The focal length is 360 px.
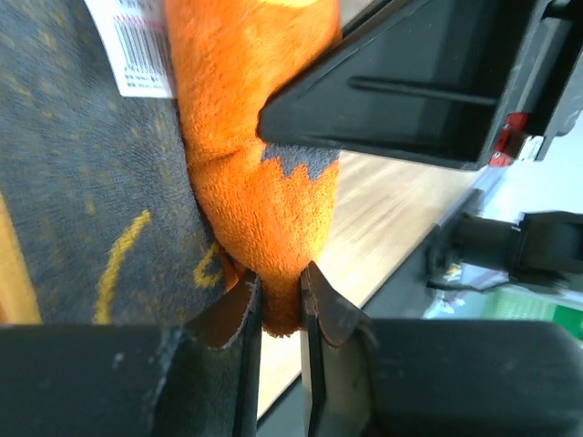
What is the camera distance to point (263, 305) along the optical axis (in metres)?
0.131

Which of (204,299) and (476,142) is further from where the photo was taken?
(204,299)

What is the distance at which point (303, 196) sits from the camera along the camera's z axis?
133 millimetres

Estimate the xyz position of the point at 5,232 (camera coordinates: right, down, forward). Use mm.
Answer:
(-85, 4, 104)

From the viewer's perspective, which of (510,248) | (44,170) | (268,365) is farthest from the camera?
(510,248)

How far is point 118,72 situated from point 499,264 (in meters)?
0.432

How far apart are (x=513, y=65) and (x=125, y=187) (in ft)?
0.447

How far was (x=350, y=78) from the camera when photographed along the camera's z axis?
123 millimetres

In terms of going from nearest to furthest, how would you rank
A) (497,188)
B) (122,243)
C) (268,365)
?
(122,243) < (268,365) < (497,188)

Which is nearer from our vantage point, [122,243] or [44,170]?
[44,170]

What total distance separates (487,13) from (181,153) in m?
0.117

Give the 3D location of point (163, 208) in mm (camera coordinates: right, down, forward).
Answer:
(-51, -5, 141)

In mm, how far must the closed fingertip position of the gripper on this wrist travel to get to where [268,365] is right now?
98

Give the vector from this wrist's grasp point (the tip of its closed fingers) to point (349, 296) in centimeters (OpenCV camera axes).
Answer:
(4.8, 4.1, 13.2)

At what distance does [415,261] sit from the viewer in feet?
1.247

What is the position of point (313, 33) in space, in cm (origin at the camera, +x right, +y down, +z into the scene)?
(0.7, -6.2, 11.8)

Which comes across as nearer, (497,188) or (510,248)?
(510,248)

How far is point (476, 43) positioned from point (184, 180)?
116mm

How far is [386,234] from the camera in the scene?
31.7 centimetres

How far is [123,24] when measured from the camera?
0.377 feet

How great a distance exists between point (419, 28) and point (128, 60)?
0.318 ft

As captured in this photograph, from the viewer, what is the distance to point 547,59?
114 millimetres

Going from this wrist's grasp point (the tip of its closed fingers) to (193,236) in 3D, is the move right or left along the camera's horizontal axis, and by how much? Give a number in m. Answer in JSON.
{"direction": "left", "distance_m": 0.038}

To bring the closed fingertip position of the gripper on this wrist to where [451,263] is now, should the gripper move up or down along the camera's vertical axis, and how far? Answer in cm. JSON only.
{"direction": "down", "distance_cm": 3.6}

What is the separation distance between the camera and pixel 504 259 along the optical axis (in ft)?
1.340

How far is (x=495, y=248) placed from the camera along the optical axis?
1.359 ft

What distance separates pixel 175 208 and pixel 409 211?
26.1cm
